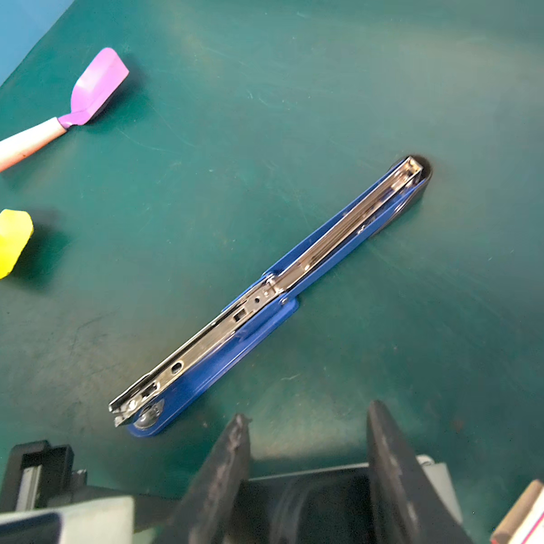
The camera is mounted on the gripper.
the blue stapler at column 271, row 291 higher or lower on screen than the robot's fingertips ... higher
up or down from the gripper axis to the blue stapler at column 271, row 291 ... down
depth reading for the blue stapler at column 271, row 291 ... 8.6 inches
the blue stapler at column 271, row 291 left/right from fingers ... left by 0.7 inches
